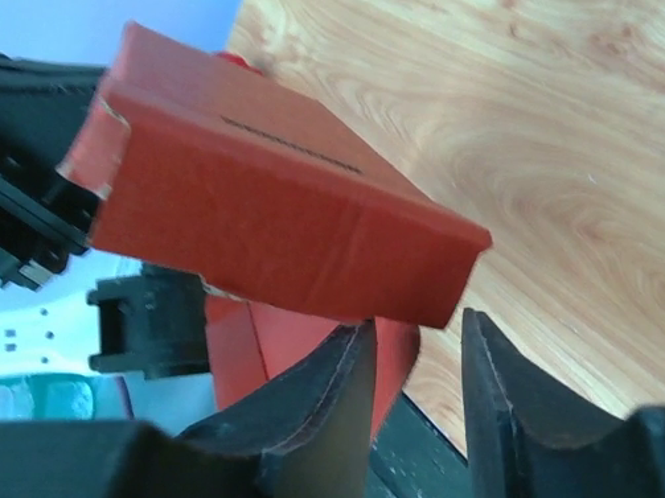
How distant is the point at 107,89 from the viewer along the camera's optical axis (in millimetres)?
113

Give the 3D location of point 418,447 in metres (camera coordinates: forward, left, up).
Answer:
(0.398, -0.062, -0.142)

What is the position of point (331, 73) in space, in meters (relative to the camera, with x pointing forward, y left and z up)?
(0.498, -0.001, 0.152)

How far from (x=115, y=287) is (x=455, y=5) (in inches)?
12.32

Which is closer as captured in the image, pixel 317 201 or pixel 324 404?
pixel 324 404

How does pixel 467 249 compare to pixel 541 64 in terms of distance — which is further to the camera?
pixel 541 64

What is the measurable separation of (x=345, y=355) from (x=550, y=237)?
0.26m

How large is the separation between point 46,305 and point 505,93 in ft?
1.16

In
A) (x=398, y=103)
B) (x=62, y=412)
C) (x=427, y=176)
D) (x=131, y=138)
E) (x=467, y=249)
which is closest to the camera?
(x=131, y=138)

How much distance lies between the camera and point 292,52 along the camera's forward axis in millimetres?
541

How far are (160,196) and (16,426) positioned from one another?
8.1 cm

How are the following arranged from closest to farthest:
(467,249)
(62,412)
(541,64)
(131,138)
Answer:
(131,138), (467,249), (541,64), (62,412)

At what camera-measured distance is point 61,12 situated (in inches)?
23.19

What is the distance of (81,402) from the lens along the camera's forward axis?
810mm

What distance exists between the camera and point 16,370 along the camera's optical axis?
0.43m

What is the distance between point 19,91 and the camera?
0.21 meters

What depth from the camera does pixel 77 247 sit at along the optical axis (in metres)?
0.23

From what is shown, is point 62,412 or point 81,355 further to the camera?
point 62,412

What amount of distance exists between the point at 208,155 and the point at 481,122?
299mm

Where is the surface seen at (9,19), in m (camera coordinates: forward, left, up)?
(0.573, 0.293, 0.212)

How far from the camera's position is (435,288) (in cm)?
13.8

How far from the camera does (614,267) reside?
0.992ft

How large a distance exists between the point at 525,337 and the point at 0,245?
273mm
